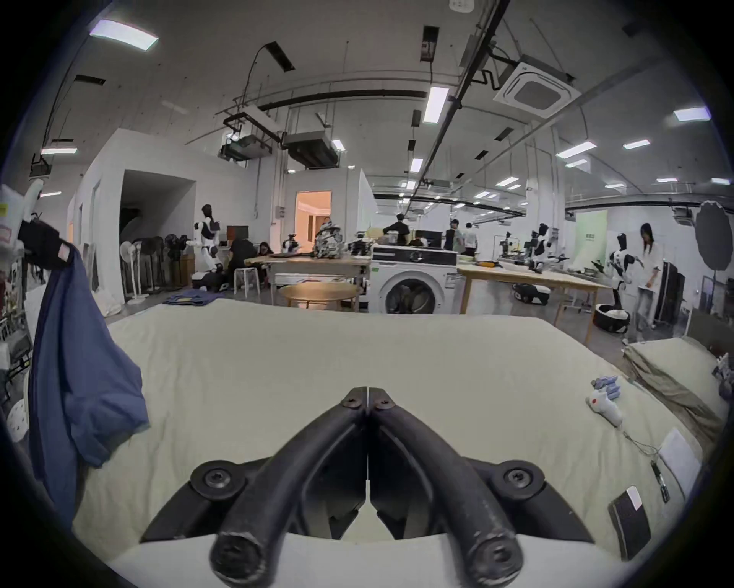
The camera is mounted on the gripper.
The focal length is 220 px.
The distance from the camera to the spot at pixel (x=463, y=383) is 18.7 in.
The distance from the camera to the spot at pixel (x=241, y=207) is 202.5 in.
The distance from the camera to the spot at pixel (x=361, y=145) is 291.4 in.
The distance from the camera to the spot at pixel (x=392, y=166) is 305.3 in.
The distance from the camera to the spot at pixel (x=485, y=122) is 192.7 in.
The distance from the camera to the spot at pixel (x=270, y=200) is 215.1 in.
